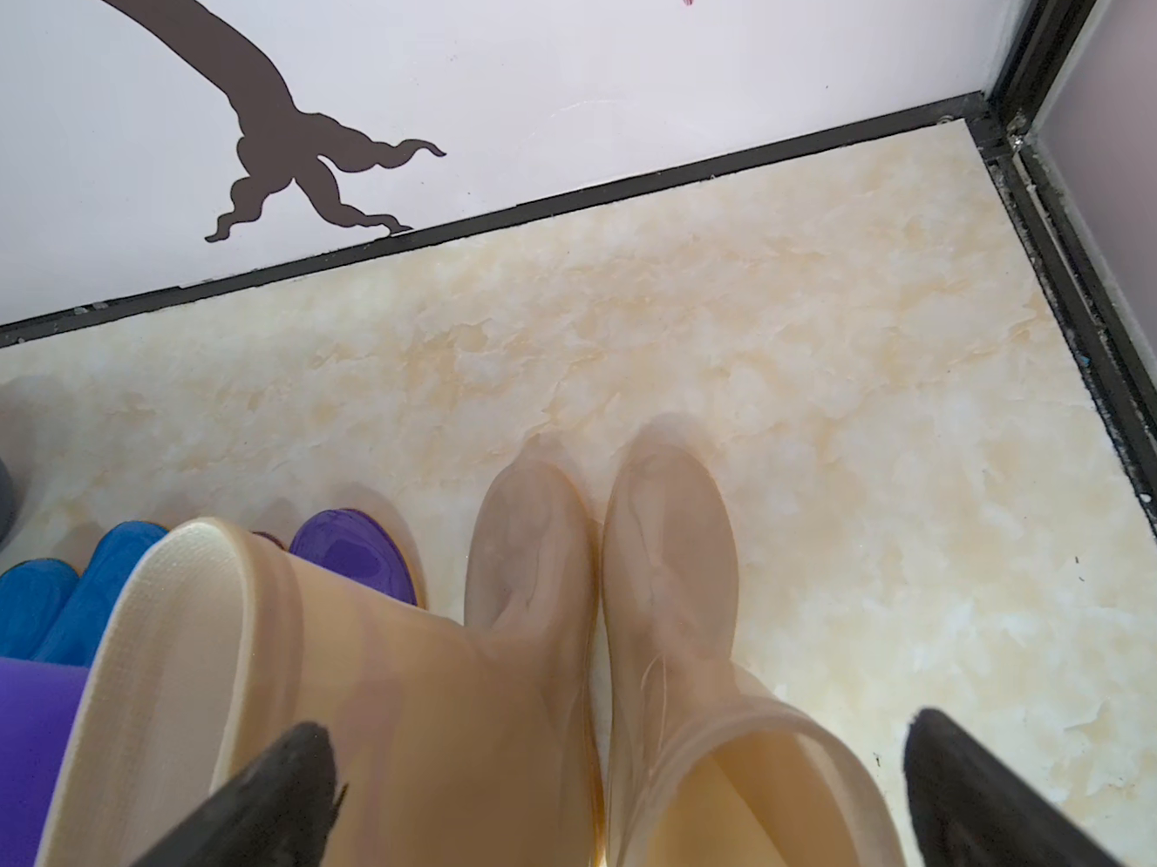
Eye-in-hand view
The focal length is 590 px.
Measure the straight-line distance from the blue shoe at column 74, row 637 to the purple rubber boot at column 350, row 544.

I'd say 7.2 in.

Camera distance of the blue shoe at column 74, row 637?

It's about 15.3 in away.

